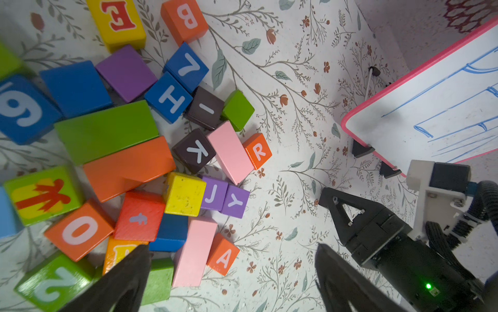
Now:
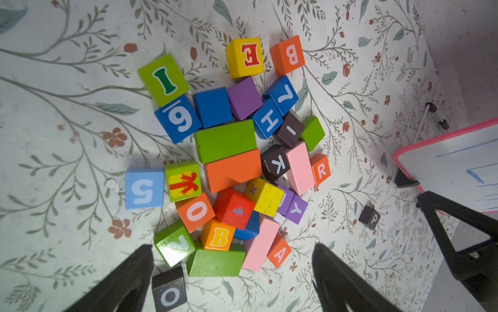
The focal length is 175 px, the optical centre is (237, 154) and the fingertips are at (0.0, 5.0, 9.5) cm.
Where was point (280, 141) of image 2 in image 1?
[197, 123]
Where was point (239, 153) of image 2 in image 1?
[133, 144]
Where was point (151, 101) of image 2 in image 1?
out of view
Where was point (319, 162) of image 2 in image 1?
[254, 142]
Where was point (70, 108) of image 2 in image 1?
out of view
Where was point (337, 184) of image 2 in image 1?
[286, 164]
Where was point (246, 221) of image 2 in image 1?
[155, 229]
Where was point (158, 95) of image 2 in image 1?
out of view
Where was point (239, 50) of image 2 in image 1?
[98, 8]
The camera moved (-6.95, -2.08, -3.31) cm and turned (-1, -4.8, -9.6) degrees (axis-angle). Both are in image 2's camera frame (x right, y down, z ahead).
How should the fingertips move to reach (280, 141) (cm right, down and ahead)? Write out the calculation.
Same point in image 1: (197, 123)
Lens distortion: small
With the camera's turn undone = (197, 123) rotated by (1, 4.8, 9.6) degrees = (218, 115)
Disparity in x = 218 − 280 = -62 px
Pixels from centre = 218 − 237 = -19 px
Depth = (focal length × move right − pixels from centre × move ahead) / disparity = (175 × (-6.95) − (-19) × (-3.31)) / (-62) = (-1216.25 − 62.89) / (-62) = -1279.14 / (-62) = 20.6 cm
Right of the camera = (x − centre x) × depth / focal length = (280 − 237) × 20.6 / 175 = 5.1 cm
Down from the camera = (y − centre y) × depth / focal length = (141 − 154) × 20.6 / 175 = -1.5 cm
From the fingertips = (right, down, depth) − fingertips = (5.1, -1.5, 20.6) − (0.0, 5.0, 9.5) = (5.1, -6.5, 11.1) cm
Between the fingers? no
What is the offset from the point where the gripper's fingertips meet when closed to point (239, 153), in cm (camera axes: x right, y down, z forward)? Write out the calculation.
Same point in image 1: (133, 144)
Lens distortion: small
With the camera's turn undone = (133, 144) rotated by (1, 4.8, 9.6) degrees = (155, 126)
Disparity in x = 155 − 239 = -84 px
Pixels from centre = 155 − 237 = -82 px
Depth = (focal length × move right − pixels from centre × move ahead) / disparity = (175 × (-6.95) − (-82) × (-3.31)) / (-84) = (-1216.25 − 271.42) / (-84) = -1487.67 / (-84) = 17.7 cm
Right of the camera = (x − centre x) × depth / focal length = (239 − 237) × 17.7 / 175 = 0.2 cm
Down from the camera = (y − centre y) × depth / focal length = (153 − 154) × 17.7 / 175 = -0.1 cm
From the fingertips = (right, down, depth) − fingertips = (0.2, -0.1, 17.7) − (0.0, 5.0, 9.5) = (0.2, -5.1, 8.2) cm
Between the fingers? no
